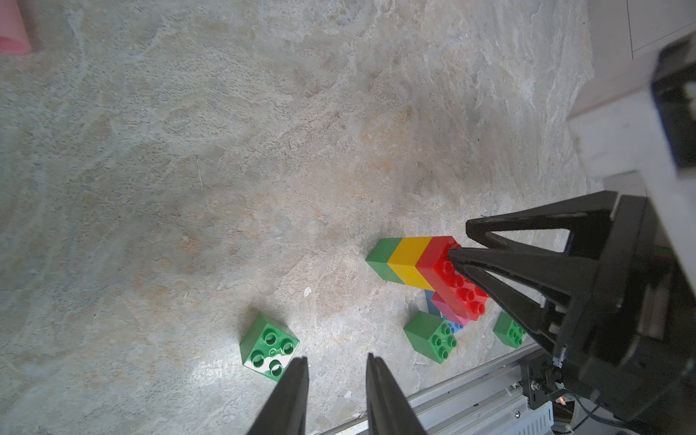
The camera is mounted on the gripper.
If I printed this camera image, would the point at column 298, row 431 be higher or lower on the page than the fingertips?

lower

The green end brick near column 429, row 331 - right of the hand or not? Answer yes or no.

yes

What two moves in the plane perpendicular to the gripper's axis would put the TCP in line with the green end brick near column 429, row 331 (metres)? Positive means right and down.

[0.095, 0.115]

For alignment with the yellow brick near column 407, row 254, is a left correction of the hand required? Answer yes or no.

no

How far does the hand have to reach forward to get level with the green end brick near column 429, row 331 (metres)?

0.117

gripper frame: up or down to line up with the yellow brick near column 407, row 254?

down

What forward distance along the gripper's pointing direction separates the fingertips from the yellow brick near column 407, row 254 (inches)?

4.8

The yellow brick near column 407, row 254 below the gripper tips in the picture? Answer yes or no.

no

